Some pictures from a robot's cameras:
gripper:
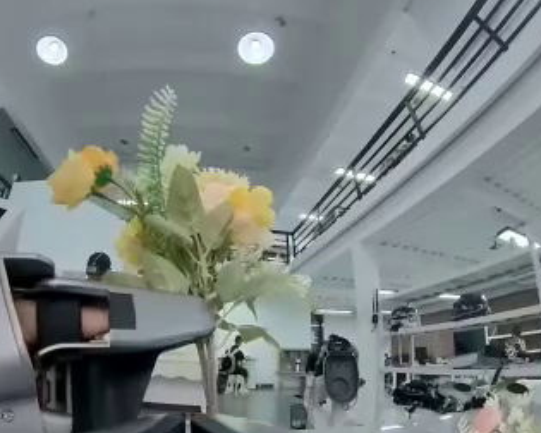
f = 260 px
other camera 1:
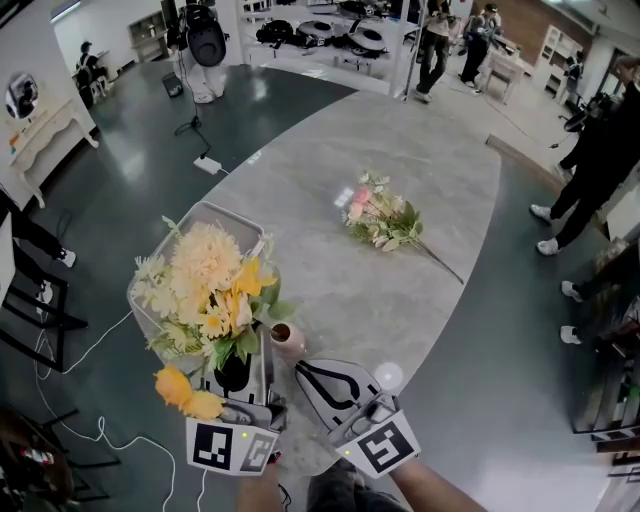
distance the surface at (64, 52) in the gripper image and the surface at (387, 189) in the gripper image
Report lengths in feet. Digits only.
13.9
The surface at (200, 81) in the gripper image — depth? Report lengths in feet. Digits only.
14.6
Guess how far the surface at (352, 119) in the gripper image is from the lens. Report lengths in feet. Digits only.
16.2
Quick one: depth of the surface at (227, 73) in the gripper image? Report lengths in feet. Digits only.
14.5
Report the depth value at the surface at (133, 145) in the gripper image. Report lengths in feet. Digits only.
17.2
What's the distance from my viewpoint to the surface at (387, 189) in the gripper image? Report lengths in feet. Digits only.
9.0
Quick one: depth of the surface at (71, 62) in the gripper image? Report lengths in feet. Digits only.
11.5
